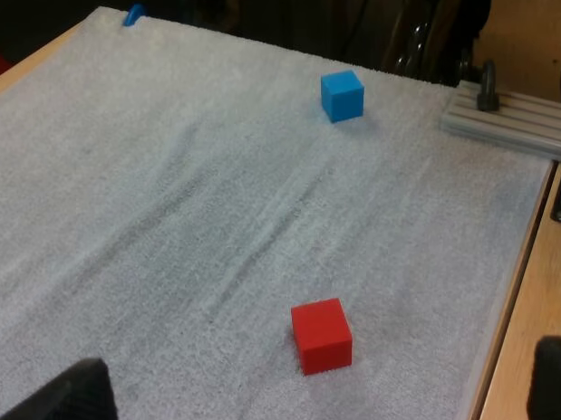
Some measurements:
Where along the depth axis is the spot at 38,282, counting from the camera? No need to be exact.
49 cm
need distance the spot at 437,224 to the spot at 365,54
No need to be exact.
97 cm
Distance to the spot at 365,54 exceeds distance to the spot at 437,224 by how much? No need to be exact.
88 cm
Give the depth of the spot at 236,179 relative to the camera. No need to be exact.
56 cm
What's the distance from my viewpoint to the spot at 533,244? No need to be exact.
48 cm
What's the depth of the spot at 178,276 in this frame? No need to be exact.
48 cm
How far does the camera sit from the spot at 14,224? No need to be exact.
54 cm
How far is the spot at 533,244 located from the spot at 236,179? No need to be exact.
28 cm
